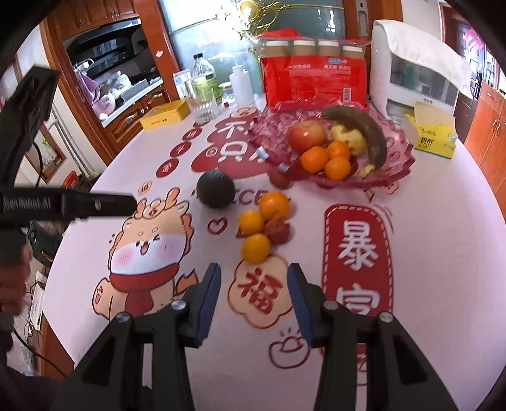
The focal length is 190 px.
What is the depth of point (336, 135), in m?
0.287
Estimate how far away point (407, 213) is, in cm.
23.0
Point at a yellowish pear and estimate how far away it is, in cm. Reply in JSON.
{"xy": [348, 135], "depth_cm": 27.4}
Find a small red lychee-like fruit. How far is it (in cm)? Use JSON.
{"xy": [277, 231], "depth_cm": 22.5}
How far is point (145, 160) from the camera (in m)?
0.435
